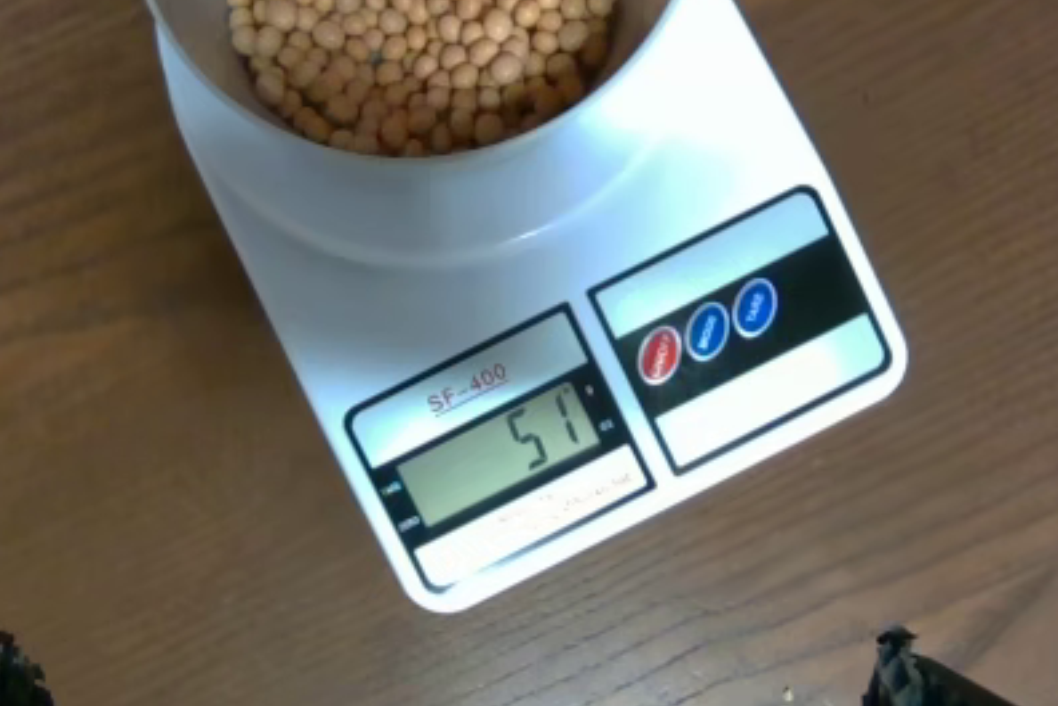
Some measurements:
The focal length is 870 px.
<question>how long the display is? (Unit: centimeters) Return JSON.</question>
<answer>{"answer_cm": 5.1}</answer>
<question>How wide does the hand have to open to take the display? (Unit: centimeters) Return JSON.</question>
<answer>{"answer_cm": 1.8}</answer>
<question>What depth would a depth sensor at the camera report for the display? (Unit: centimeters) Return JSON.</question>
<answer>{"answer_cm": 23.3}</answer>
